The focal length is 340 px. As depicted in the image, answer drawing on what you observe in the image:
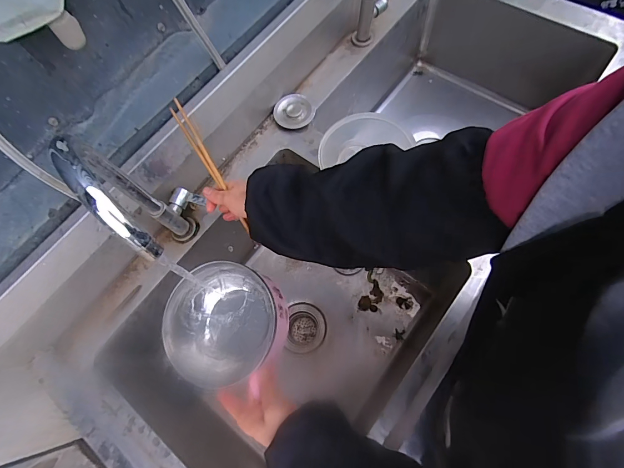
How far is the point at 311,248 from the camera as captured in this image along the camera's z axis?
434 millimetres

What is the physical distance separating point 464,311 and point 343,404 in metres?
0.329

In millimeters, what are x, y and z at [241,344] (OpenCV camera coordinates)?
(-101, 159, 486)

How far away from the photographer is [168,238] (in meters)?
0.622

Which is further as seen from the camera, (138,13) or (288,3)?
(288,3)

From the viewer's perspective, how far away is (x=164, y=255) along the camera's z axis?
0.609 m

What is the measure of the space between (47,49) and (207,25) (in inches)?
9.08

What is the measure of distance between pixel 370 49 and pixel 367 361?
681mm

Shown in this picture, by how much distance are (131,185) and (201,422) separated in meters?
0.486

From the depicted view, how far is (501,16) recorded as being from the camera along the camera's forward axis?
743mm

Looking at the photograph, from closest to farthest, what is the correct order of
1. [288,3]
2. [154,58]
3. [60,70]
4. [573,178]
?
[573,178] < [60,70] < [154,58] < [288,3]

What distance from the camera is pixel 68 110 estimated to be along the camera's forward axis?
49.1 centimetres

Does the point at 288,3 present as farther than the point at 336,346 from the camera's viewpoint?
No

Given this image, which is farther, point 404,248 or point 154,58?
point 154,58

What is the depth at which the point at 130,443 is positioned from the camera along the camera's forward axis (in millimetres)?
502

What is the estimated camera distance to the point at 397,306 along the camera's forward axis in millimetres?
775

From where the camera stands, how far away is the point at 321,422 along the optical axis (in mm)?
356

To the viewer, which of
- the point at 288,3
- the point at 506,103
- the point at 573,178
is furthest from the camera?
the point at 506,103

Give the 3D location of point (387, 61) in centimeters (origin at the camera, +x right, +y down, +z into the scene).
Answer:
(20.2, -45.8, 89.7)

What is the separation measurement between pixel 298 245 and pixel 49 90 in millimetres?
398

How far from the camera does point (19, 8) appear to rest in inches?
14.48

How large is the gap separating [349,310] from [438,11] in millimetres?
773

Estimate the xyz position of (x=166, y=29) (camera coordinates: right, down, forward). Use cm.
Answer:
(-23.5, -33.1, 54.5)
